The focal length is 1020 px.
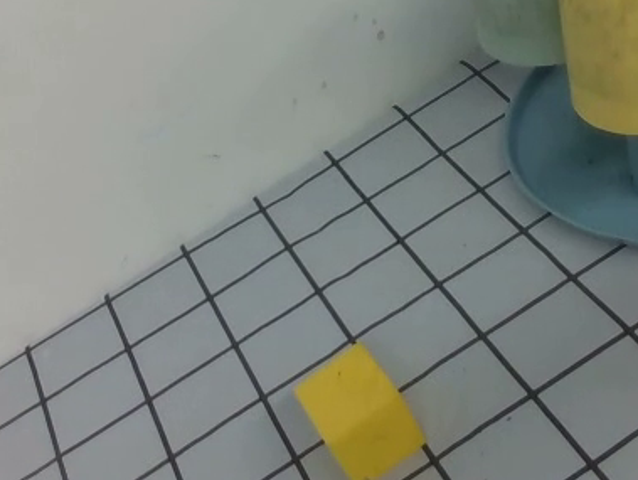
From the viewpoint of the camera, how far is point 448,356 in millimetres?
448

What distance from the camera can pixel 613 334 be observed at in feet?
1.39

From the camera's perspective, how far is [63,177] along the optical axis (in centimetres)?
51.5

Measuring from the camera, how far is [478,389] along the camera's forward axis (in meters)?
0.43

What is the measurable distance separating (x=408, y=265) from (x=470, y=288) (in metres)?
0.04

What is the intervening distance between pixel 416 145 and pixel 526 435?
0.20 metres

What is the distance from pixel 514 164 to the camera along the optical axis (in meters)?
0.51

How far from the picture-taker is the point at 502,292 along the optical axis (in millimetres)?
462

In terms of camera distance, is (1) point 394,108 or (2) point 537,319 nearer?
(2) point 537,319

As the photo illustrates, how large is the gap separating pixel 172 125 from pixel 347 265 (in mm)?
116

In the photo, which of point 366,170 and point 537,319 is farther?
point 366,170

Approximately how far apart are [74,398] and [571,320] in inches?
9.63

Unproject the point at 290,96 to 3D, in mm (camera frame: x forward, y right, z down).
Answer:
(552, -16, -78)

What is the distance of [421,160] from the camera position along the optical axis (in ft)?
1.80

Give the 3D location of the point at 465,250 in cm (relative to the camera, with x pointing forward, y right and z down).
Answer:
(49.0, 7.0, 0.5)

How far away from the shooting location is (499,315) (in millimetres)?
454

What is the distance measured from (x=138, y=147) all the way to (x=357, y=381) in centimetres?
18.9

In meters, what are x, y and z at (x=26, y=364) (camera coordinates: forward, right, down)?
(0.547, -0.152, 0.065)

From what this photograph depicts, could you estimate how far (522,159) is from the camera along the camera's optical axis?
0.52 meters

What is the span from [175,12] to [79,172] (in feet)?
0.31
